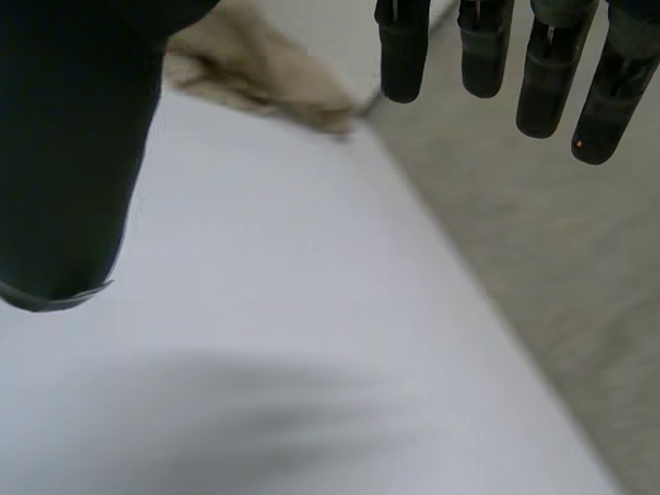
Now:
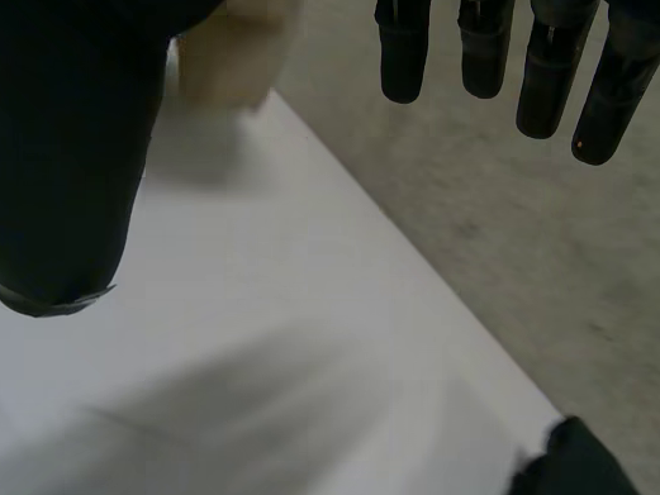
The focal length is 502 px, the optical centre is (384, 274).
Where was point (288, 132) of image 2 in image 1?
[490, 343]
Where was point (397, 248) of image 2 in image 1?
out of view
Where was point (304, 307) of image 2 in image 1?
out of view
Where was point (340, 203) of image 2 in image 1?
[543, 439]
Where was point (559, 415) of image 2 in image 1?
out of view
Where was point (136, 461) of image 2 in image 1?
out of view
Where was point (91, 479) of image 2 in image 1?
out of view
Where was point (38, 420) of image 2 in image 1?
out of view
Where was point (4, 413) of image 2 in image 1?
out of view
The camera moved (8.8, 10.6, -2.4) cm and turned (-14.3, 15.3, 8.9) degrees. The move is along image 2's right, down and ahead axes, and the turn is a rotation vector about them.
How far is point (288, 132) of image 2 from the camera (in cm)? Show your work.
Same point in image 1: (490, 343)
Lens distortion: small
Without the rotation = (490, 343) rotated by (14.3, -15.3, -8.9) degrees = (354, 210)
Parallax in y = 210 − 132 = 78 px
Pixels from centre = 210 − 274 = -64 px
Depth = (focal length × move down − pixels from centre × move ahead) / parallax = (502 × 10.6 − (-64) × (-2.4)) / 78 = (5321.2 − 153.6) / 78 = 5167.6 / 78 = 66.3 cm
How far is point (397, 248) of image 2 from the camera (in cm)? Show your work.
Same point in image 1: out of view, so can't triangulate
Depth ≈ 63.8 cm
